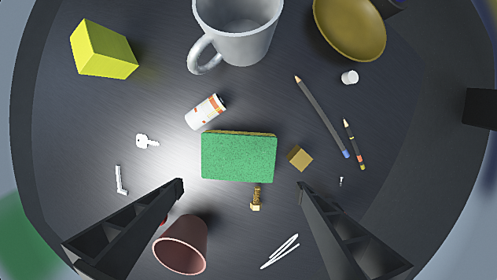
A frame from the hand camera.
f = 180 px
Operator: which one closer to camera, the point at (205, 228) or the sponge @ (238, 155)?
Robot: The sponge @ (238, 155).
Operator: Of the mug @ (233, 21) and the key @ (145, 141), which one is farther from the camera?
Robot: The key.
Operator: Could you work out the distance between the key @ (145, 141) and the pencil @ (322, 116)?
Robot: 264 mm.
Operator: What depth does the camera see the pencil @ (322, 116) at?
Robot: 228 mm.
